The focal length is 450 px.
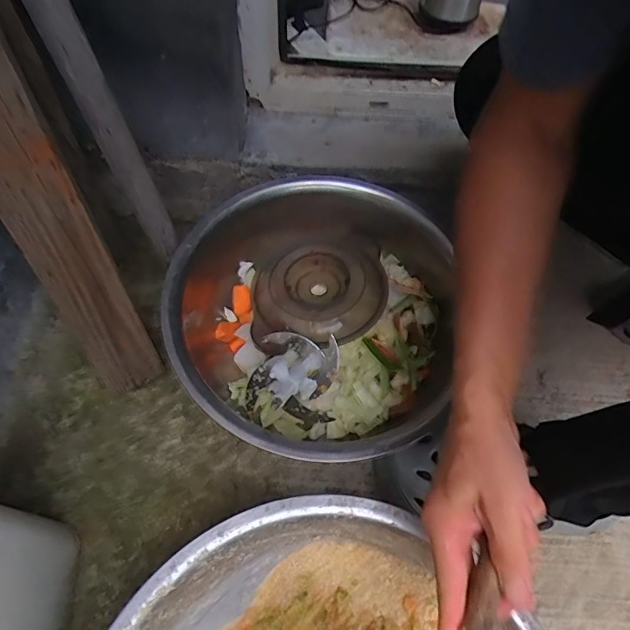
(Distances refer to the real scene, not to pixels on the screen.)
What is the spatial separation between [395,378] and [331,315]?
11.1 centimetres

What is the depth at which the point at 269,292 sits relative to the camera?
0.557 m

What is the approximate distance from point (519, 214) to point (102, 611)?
20.51 inches

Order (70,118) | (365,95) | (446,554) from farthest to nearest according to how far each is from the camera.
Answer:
1. (365,95)
2. (70,118)
3. (446,554)

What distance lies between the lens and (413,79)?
2.150 feet

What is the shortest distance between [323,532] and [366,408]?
0.460 feet

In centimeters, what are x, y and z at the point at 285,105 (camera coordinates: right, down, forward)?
(-4.3, -31.1, 66.7)

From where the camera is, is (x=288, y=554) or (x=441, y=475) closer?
(x=441, y=475)

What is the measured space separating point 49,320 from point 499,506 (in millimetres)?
568

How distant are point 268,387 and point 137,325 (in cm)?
15.9

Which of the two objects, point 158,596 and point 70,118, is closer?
point 158,596

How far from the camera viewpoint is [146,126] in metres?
0.569

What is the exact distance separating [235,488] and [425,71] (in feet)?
2.039

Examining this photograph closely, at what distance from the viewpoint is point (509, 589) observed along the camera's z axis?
293mm

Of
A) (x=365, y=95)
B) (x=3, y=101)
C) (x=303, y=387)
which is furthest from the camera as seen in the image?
(x=365, y=95)

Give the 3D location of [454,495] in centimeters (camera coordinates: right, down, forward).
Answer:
(9.3, 12.0, 30.0)

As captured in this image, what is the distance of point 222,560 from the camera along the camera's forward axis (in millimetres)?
396

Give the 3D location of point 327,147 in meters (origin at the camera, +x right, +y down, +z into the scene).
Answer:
(0.018, -0.241, 0.647)

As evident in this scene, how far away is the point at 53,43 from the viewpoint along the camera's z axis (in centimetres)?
36.6

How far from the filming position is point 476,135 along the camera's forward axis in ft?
1.201

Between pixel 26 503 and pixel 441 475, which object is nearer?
pixel 441 475

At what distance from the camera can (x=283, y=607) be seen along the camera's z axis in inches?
17.05

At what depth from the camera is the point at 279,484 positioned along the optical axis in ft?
1.654
